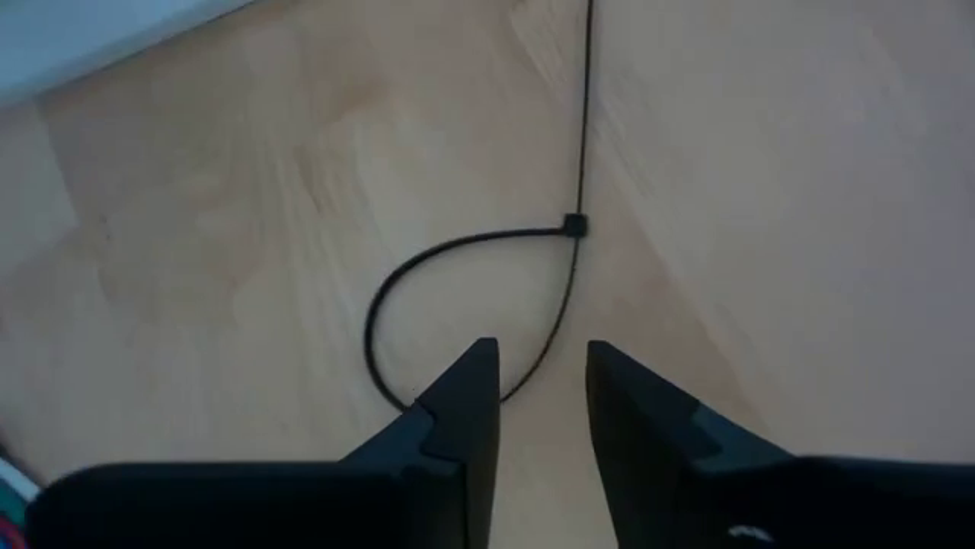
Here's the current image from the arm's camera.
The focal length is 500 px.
Query: What's the sideways correction so the jaws line up with the looped ziptie near (456, 290)?
a) right: 20mm
b) left: 20mm
Result: b
Query: Estimate depth: the looped ziptie near (456, 290).
a) 679mm
b) 331mm
c) 162mm
d) 79mm
Result: c
